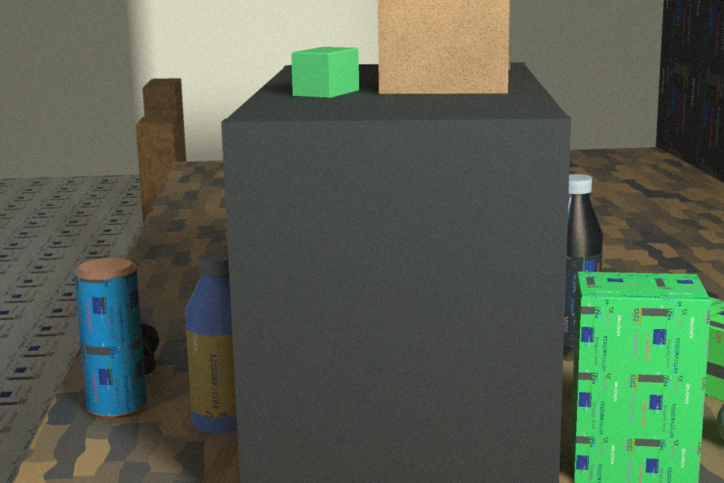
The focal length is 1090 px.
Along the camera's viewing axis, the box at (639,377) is 80 cm out.
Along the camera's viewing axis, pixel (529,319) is 73 cm out.
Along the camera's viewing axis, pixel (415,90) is 81 cm out.
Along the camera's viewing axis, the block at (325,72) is 80 cm out.
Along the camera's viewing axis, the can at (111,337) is 93 cm out.
